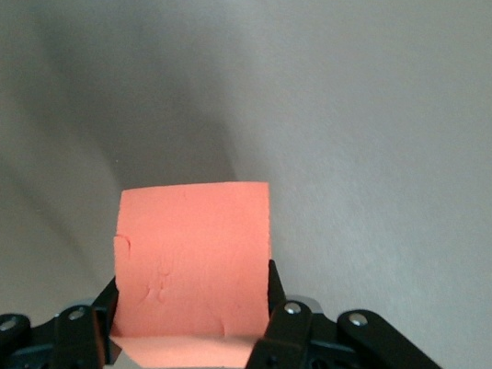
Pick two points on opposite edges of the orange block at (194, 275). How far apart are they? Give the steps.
Real size ≈ 5.9 cm
Edge pixels: (116, 275), (267, 275)
Size in pixels = 267 - 116 = 151 px
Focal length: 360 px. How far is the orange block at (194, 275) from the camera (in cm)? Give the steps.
Distance = focal length * real size / size in pixels = 360 * 5.9 / 151 = 14.1 cm
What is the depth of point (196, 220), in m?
0.145
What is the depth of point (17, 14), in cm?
24.3
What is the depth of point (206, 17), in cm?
23.2
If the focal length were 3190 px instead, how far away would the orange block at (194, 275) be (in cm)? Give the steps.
Distance = focal length * real size / size in pixels = 3190 * 5.9 / 151 = 124.6 cm
